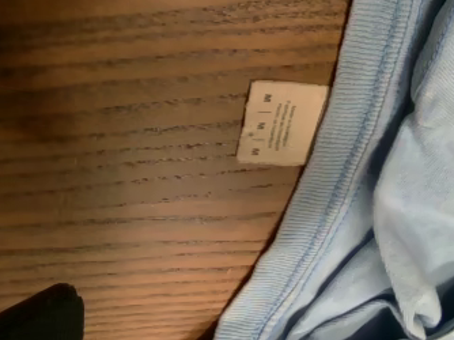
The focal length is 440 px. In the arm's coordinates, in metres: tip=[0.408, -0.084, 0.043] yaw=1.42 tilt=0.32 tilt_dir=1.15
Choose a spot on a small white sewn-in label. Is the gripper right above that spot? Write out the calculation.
Small white sewn-in label: pixel (282, 123)
Where the gripper would land: (240, 178)
Error right in the image ≈ 0.014 m
Error up in the image ≈ 0.017 m
Image right, in the arm's axes = (cos(yaw), sin(yaw)) = (cos(1.42), sin(1.42)) = (0.150, 0.989)
Image up, in the arm's axes = (-sin(yaw), cos(yaw)) = (-0.989, 0.150)
Move = error right × image right + error up × image up = 0.014 × (0.150, 0.989) + 0.017 × (-0.989, 0.150) = (-0.015, 0.016) m
New position = tip + move = (0.408, -0.084) + (-0.015, 0.016) = (0.393, -0.068) m
Length of the move = √((-0.015)² + 0.016²) = 0.022 m
Lined up (within 0.02 m)? 0.022 ≥ 0.02, so no
